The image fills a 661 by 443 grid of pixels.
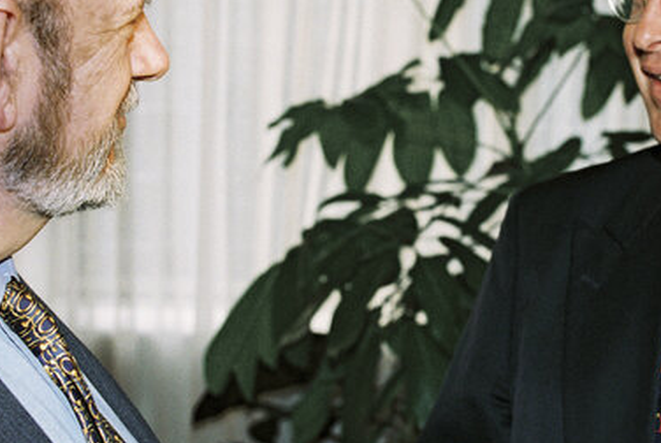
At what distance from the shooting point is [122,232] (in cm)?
558

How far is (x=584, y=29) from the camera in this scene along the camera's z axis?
2.37m

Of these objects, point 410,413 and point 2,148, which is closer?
point 2,148

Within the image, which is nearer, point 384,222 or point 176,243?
point 384,222

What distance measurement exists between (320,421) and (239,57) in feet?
10.6

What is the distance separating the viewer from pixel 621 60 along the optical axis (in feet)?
7.84

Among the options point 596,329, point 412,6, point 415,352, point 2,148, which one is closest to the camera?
point 2,148

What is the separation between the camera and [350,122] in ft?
7.41

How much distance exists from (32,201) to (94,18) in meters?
0.16

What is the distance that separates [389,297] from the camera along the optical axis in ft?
7.92

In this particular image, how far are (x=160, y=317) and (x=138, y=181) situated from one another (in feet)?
2.00

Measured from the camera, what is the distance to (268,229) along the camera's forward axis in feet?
18.1

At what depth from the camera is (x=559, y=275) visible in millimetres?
1598

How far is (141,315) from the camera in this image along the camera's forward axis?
5.62 meters

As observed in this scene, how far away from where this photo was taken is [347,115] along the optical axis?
7.45 ft

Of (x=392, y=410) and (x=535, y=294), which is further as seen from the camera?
(x=392, y=410)

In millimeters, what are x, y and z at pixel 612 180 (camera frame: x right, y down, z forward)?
(384, -56, 1659)

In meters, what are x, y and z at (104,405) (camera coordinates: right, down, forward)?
(-0.22, 0.18, 1.25)

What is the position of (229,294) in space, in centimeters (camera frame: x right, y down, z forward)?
(-45, 32, 556)

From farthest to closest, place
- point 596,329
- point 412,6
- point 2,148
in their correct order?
point 412,6
point 596,329
point 2,148

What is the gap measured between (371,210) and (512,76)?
224cm

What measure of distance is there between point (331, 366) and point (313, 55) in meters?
2.95

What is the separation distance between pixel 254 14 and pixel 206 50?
261 millimetres
